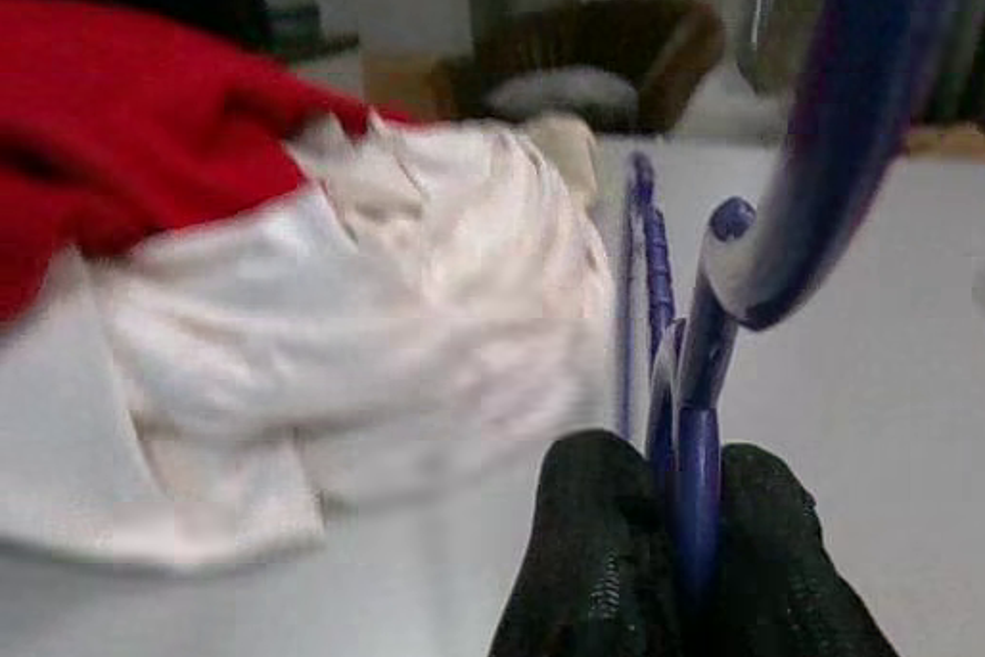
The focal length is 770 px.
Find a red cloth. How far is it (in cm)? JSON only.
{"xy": [137, 127], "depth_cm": 28.9}
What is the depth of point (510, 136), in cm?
45.8
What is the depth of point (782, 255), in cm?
5.2
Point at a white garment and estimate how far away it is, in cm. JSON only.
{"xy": [355, 341], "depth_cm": 25.8}
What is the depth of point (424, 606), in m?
0.22
